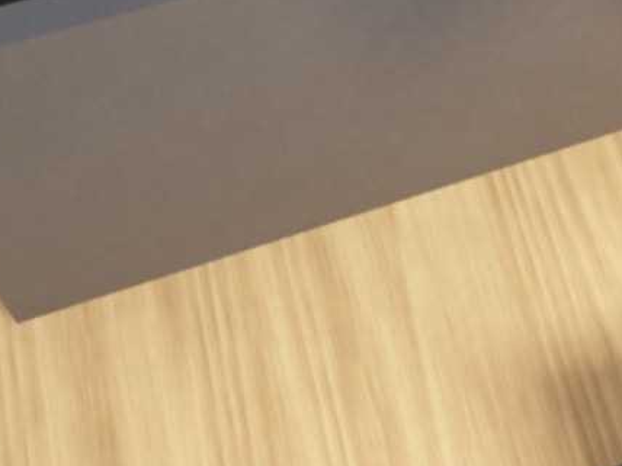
Q1. How far away from the viewer does the point at (250, 215) sit? Round it.
A1. Somewhere near 46 cm.

Q2. Say whether the point at (452, 304) is located less than 100 cm from the camera that shot this.
A2. Yes

Q3. What distance is the point at (432, 160) from the camera at? Round it.
A3. About 48 cm.

Q4. What's the camera depth reading for the point at (596, 77)? Round it.
A4. The camera is 46 cm from the point at (596, 77).

Q5. Between the point at (584, 35) and the point at (515, 141), which is nearer the lens?
A5. The point at (584, 35) is the nearer one.

Q6. What distance is the point at (391, 215) from the camera at? Round it.
A6. Approximately 52 cm.

